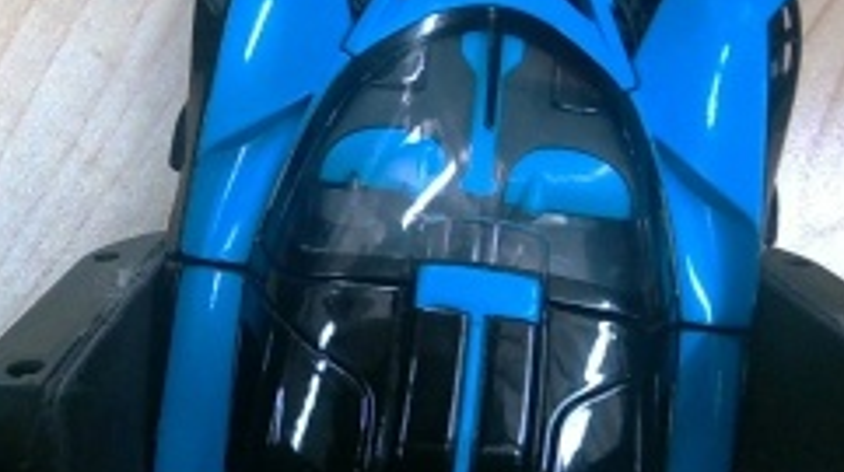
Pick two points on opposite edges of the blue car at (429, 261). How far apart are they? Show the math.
Real size: about 5.9 cm
Edge pixels: (168, 238), (754, 291)
Size in the image = sqrt((754 - 168)^2 + (291 - 238)^2) = 588 px
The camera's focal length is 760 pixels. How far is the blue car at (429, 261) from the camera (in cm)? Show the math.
Depth = focal length * real size / size in the image = 760 * 5.9 / 588 = 7.6 cm
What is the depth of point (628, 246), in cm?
7.3
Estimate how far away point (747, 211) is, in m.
0.074
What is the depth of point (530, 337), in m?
0.069
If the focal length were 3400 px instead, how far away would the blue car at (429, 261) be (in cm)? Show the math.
Depth = focal length * real size / size in the image = 3400 * 5.9 / 588 = 34.1 cm
